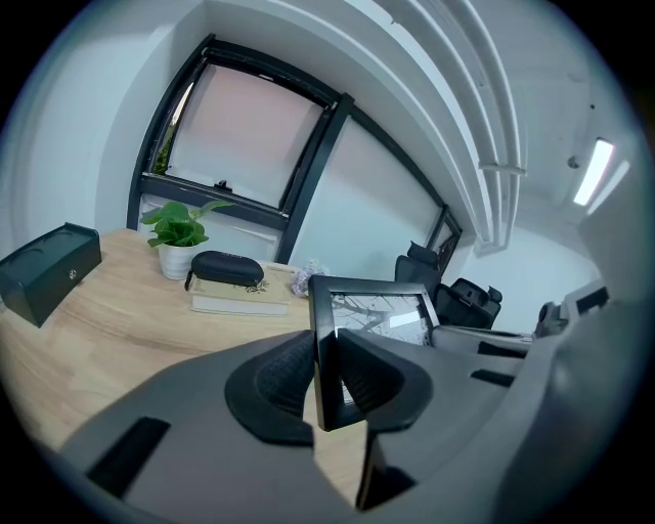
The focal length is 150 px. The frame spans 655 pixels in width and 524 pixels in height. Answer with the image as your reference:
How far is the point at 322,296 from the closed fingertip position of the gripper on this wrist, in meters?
0.03

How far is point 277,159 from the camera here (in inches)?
32.42

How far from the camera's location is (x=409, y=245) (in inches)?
63.04

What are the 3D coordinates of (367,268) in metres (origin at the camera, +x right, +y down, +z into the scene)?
(0.396, 0.096, 1.439)

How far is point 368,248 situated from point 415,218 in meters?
0.66

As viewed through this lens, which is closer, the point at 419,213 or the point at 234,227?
the point at 234,227

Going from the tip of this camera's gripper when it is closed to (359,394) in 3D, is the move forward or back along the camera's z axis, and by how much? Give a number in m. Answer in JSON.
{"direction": "back", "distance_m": 0.035}

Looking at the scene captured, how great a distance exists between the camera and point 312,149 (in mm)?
771

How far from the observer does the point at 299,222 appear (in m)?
0.86

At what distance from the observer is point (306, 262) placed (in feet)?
3.69

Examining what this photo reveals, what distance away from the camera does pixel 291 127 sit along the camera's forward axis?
75.4 centimetres

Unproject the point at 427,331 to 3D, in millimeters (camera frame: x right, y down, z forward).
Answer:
(104, 75, 134)

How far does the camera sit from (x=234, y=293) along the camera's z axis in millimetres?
300

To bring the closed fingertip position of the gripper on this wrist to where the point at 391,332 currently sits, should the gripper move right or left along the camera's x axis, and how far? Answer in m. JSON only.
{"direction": "right", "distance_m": 0.051}

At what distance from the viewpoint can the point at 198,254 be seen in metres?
0.28

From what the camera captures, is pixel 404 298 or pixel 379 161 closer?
pixel 404 298

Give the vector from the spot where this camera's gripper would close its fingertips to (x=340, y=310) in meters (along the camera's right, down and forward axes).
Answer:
(0.003, -0.011, 0.012)

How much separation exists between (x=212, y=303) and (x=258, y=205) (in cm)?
69.6

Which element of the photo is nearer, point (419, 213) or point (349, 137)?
point (349, 137)

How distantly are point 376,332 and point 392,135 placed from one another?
4.390ft

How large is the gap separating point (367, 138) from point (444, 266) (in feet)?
7.54

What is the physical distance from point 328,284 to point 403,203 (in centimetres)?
149.7

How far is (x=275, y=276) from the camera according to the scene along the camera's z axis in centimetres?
45.1

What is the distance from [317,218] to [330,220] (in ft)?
0.32

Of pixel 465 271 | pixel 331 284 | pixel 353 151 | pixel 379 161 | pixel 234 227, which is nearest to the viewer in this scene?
pixel 331 284

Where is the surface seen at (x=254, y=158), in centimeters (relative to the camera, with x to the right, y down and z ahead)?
(-42.3, -59.2, 76.8)

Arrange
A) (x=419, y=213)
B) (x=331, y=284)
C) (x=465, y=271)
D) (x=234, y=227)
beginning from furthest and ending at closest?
(x=465, y=271) > (x=419, y=213) > (x=234, y=227) > (x=331, y=284)
